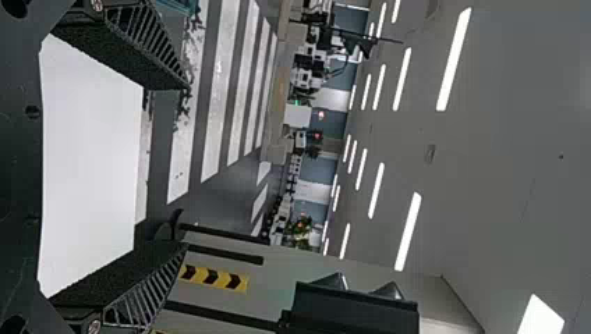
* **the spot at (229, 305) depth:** 2.5 meters
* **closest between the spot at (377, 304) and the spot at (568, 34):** the spot at (377, 304)
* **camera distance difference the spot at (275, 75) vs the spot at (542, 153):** 4.5 meters
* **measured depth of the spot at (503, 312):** 2.2 meters
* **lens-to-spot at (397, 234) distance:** 4.7 meters
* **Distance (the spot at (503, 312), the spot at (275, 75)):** 5.7 meters
